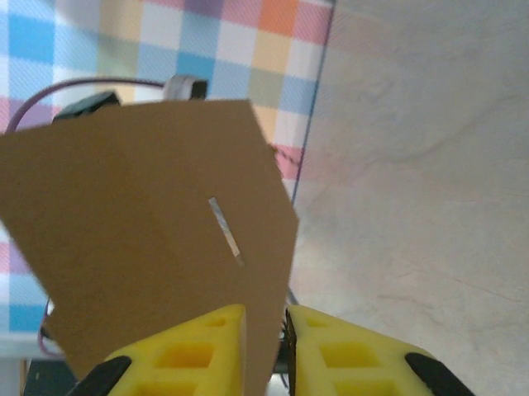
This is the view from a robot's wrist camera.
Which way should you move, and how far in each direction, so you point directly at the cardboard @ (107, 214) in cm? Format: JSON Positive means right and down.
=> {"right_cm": -6.7, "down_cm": -0.6}
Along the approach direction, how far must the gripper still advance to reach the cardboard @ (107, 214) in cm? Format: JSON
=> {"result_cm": 5.3}
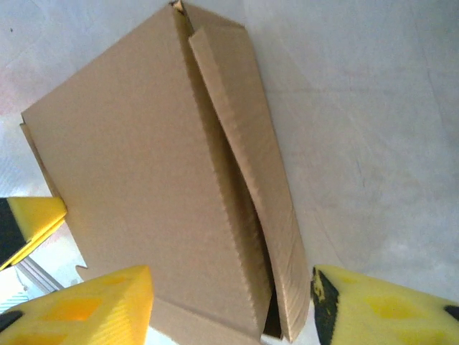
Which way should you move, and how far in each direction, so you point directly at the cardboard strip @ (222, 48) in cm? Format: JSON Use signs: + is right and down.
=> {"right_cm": -0.3, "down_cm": -6.8}
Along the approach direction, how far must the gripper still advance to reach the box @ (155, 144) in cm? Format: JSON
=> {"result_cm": 6.0}
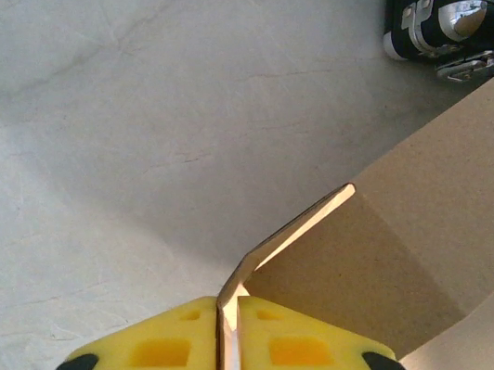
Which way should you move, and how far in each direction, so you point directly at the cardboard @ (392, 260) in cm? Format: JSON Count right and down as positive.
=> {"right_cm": 3.9, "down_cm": -1.6}
